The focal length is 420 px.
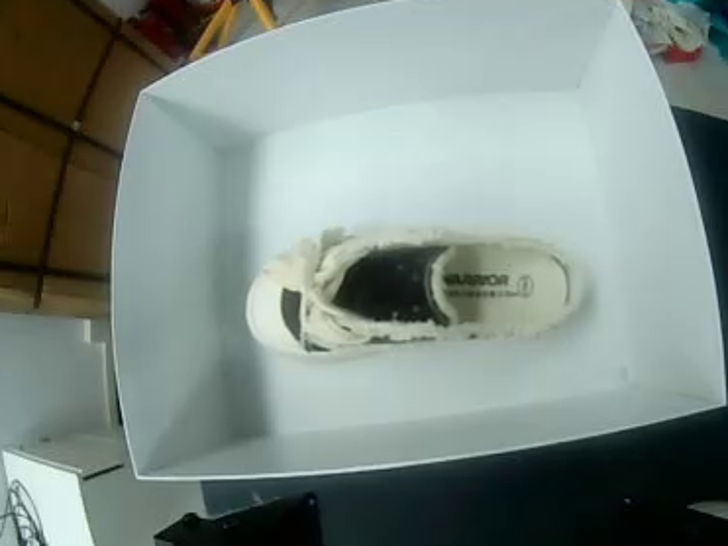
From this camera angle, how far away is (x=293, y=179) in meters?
0.391

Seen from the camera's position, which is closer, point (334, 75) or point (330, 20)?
point (330, 20)

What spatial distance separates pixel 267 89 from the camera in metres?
0.334

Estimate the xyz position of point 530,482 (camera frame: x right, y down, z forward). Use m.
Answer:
(0.135, 0.174, 0.294)

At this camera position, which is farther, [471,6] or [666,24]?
[666,24]

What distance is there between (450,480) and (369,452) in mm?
127

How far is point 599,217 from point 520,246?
0.093 m

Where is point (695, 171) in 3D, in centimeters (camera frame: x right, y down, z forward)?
(31.5, -12.1, 30.9)

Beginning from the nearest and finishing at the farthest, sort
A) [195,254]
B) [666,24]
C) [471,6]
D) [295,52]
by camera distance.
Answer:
[471,6], [295,52], [195,254], [666,24]

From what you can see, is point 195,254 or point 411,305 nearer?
point 411,305

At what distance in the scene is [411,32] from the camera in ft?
0.920

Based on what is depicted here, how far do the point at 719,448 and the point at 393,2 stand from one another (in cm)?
46.9

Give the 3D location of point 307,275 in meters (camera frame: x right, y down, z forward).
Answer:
(-0.039, 0.001, 0.284)

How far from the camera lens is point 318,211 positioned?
1.241 feet

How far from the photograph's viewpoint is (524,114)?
0.353 meters

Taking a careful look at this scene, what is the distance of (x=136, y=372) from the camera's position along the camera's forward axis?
25.8cm

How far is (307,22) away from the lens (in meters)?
0.261

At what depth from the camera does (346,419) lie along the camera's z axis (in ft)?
1.113

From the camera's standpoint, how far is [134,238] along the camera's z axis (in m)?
0.281

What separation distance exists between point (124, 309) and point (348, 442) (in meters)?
0.187

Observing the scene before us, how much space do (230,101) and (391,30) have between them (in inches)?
5.96

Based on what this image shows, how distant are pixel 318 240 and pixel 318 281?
1.28 inches

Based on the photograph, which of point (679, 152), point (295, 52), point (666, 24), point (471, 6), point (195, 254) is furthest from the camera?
point (666, 24)
